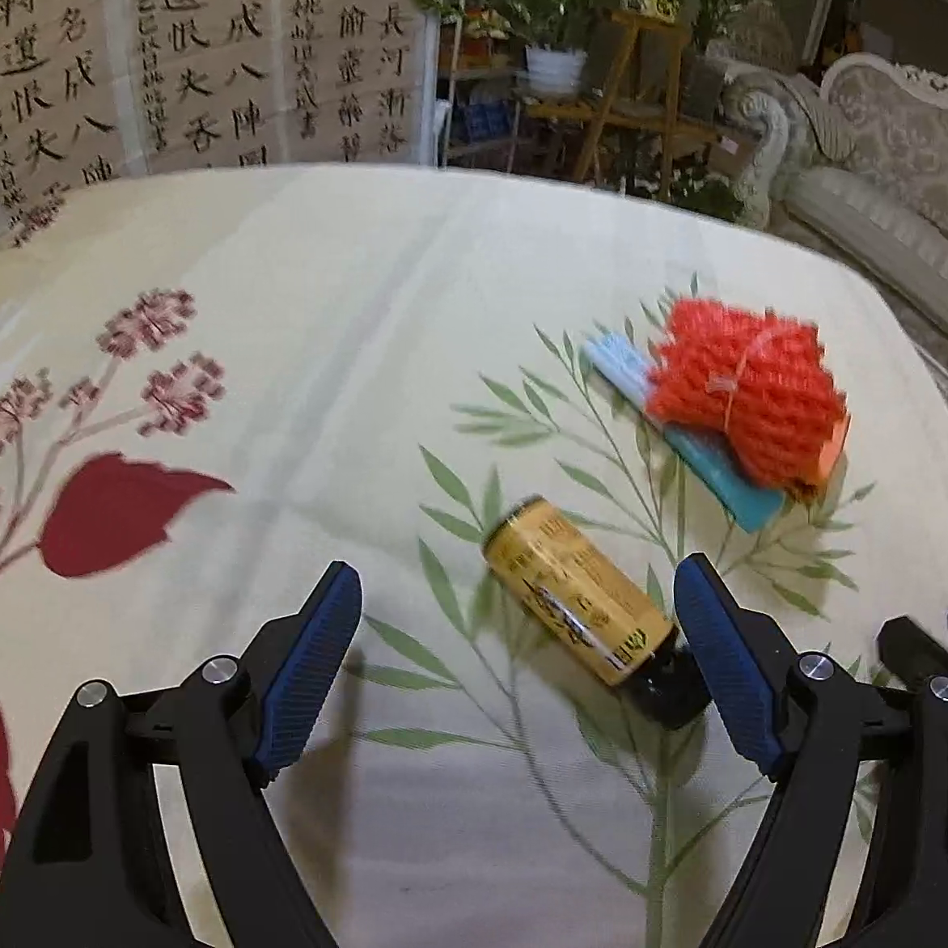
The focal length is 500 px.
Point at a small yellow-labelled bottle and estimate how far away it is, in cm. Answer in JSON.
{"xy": [611, 624], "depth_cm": 11.2}
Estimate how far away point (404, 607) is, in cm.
13.0
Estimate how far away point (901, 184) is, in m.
1.314
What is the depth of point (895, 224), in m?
1.059
